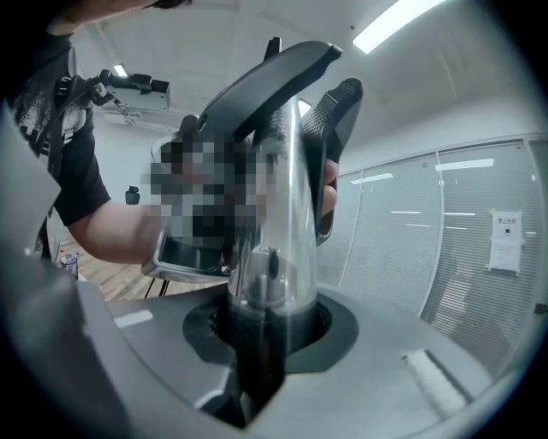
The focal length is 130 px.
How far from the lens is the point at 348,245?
1.388 metres

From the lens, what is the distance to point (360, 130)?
1.400 metres

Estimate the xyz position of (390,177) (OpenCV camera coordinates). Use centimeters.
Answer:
(122.6, -40.6, 106.2)

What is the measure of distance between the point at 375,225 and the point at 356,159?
87.9 cm

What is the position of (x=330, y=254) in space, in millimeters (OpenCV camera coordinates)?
(731, 501, 1562)

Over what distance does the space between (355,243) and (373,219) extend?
324 mm

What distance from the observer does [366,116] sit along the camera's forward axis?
131.3 centimetres

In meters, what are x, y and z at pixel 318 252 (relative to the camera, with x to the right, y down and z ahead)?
(0.626, 0.520, 1.732)

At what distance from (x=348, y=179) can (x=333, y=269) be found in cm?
117.4

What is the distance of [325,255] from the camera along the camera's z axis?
1621mm

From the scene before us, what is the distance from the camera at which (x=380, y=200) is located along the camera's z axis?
1.143 meters

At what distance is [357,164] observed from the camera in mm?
1437

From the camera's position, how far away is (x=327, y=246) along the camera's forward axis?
163.4cm

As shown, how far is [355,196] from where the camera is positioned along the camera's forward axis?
1413 millimetres

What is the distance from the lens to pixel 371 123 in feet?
4.150

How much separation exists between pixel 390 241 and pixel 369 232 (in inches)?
9.59
